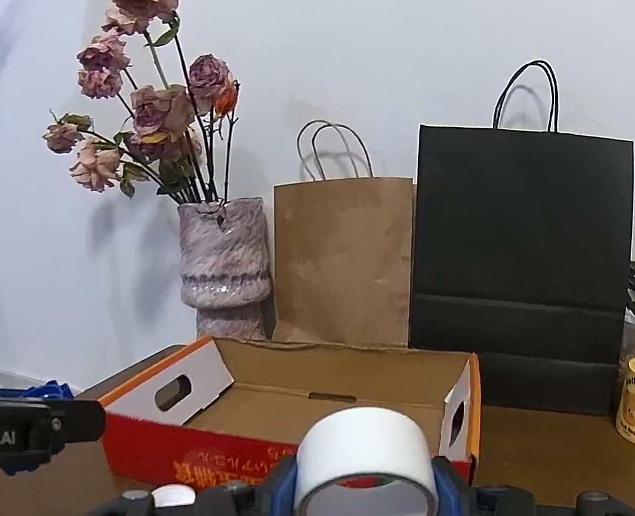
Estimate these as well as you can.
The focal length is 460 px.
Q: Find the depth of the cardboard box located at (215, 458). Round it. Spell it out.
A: thirty-three centimetres
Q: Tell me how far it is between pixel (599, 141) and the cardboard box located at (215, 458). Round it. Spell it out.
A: fifty centimetres
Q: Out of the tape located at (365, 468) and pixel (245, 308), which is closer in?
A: the tape located at (365, 468)
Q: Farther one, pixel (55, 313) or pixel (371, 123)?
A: pixel (55, 313)
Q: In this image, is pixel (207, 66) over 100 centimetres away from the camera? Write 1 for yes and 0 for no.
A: 0
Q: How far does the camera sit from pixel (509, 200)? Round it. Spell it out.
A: forty-nine centimetres
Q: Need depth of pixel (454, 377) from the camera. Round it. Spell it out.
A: forty-nine centimetres
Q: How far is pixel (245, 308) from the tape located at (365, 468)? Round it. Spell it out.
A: fifty-seven centimetres
